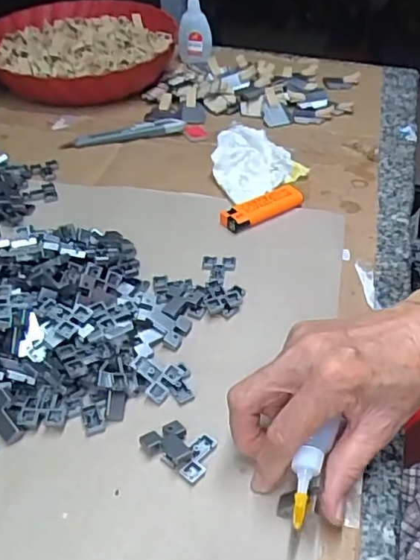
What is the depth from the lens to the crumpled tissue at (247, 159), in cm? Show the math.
Edges: (211, 163), (293, 163)
Real size across the view ≈ 8.2 cm
Size in the image = 293 - 211 = 82 px
Focal length ≈ 550 px
Depth = focal length × real size / size in the image = 550 × 8.2 / 82 = 55.0 cm
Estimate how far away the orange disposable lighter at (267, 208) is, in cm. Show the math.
Edges: (221, 225), (301, 192)
Real size across the view ≈ 7.9 cm
Size in the image = √((301 - 221)² + (225 - 192)²) = 87 px
Depth = focal length × real size / size in the image = 550 × 7.9 / 87 = 49.9 cm
